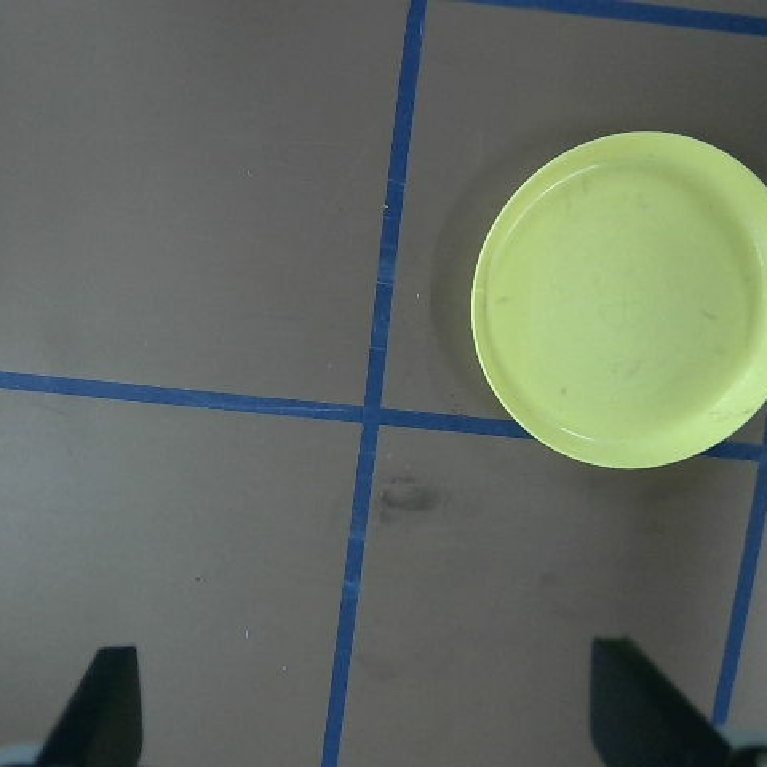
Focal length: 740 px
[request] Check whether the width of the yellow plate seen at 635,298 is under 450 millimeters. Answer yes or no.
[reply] yes
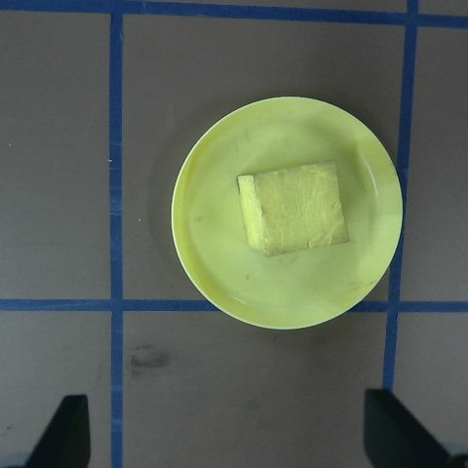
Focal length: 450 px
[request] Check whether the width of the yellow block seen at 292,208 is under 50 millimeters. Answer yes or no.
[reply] no
